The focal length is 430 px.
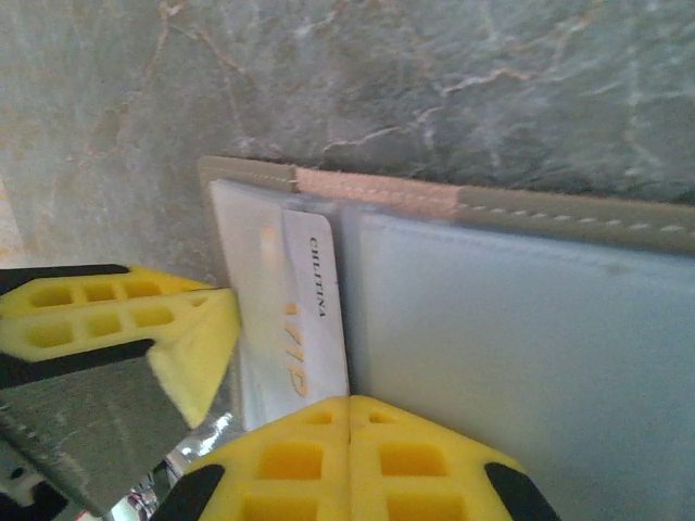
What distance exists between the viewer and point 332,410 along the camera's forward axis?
83mm

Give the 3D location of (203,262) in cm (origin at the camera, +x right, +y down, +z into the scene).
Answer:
(-5.8, 0.2, 16.5)

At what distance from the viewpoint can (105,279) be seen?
0.427 ft

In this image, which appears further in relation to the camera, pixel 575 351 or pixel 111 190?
pixel 111 190

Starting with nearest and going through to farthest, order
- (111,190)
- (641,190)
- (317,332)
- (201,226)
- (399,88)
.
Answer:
(641,190)
(399,88)
(317,332)
(201,226)
(111,190)

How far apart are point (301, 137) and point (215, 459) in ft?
0.241

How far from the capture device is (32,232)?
0.425m

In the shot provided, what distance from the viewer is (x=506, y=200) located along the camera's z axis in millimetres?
72

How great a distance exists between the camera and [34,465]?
9.9 cm

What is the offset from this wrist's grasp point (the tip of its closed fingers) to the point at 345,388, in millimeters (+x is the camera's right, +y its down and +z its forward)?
(-2, -4, 8)

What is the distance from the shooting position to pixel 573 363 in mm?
66

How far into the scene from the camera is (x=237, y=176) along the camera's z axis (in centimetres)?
12.9

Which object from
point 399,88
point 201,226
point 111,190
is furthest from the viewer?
point 111,190

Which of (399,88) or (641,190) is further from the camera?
(399,88)

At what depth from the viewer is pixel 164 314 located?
12.3 centimetres

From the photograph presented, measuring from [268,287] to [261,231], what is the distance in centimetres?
1.6

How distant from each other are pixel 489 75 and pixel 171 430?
0.117 m

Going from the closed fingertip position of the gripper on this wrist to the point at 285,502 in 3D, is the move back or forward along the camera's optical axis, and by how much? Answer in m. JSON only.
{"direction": "back", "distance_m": 0.035}

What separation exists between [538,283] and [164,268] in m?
0.174

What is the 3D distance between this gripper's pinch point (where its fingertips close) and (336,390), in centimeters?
1.2

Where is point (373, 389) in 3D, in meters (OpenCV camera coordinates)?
(0.005, 0.031, 0.098)

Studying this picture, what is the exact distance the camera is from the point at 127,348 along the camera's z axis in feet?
0.340

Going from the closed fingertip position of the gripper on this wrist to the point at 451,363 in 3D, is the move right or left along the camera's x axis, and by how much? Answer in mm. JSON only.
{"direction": "right", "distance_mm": 19}

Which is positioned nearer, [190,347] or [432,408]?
[432,408]

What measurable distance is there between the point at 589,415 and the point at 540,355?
1.2 centimetres

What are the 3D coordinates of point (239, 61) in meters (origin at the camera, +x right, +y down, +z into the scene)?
(-0.030, -0.053, 0.114)

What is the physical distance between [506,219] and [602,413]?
34mm
